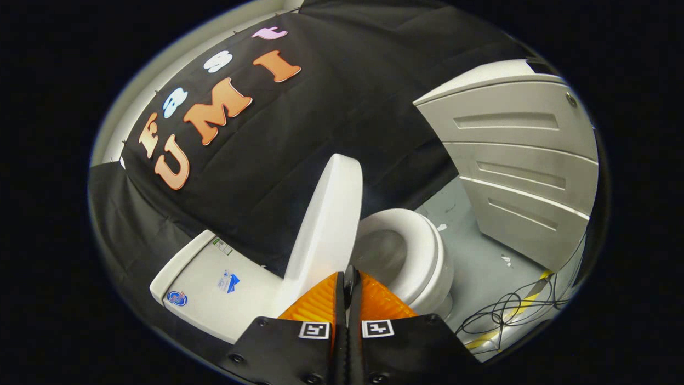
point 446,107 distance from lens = 27.4 centimetres
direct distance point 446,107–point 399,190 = 79.0 centimetres
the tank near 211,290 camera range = 29.3 centimetres
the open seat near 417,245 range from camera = 28.2 centimetres
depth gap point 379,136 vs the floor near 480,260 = 46.7 centimetres
